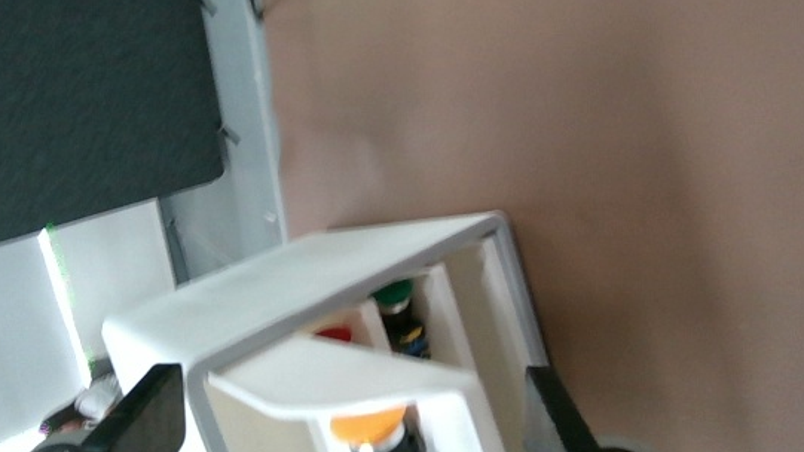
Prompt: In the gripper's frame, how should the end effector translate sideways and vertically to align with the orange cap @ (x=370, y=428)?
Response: right by 1 millimeter, down by 66 millimeters

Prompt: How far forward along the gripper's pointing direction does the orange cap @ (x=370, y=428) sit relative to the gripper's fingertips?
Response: about 102 millimeters

